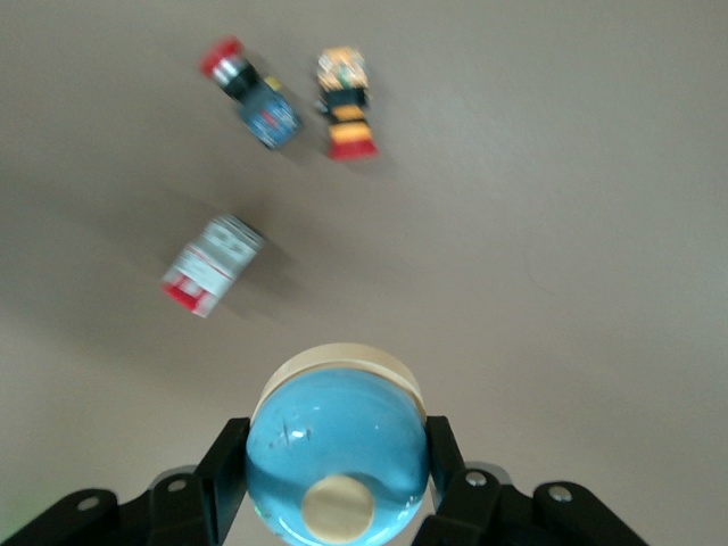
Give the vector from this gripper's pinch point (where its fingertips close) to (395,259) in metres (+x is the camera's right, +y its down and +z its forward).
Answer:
(0.036, -0.073, 0.229)

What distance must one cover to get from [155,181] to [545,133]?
0.327m

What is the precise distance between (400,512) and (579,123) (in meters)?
0.341

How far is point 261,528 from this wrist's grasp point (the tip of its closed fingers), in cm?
41.9

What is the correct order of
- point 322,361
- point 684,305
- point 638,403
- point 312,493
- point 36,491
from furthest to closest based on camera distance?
1. point 36,491
2. point 638,403
3. point 684,305
4. point 322,361
5. point 312,493

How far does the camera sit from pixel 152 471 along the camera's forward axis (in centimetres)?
47.1

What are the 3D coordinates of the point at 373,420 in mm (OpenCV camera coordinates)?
(2, 42, 125)

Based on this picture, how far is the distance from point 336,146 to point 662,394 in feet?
1.314

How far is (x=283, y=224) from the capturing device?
0.383 metres

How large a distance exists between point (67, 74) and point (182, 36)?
9.8 cm

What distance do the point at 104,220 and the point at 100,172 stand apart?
4.1 cm

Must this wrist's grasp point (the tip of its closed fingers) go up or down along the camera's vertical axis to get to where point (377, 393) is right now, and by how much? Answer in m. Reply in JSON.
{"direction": "up", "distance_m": 0.024}

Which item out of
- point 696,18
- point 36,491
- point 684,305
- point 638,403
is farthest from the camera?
point 36,491

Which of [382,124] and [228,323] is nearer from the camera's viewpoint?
[382,124]

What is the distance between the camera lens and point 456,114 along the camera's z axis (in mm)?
354

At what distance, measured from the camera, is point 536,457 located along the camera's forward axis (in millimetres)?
463

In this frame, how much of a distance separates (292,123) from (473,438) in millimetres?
352

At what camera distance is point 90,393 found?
439mm

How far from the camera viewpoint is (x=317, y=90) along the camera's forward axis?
1.140ft

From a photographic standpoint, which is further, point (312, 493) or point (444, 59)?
point (444, 59)

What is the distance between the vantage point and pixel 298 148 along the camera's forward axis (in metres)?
0.363

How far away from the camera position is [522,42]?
337 mm

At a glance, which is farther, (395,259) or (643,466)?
(643,466)

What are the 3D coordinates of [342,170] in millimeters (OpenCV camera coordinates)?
(-20, -88, 368)

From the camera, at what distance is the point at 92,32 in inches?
13.16

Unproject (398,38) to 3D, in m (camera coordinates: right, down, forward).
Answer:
(0.025, -0.182, 0.336)

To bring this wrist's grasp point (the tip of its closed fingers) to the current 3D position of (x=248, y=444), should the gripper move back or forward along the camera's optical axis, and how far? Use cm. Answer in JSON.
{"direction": "back", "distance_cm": 3.2}
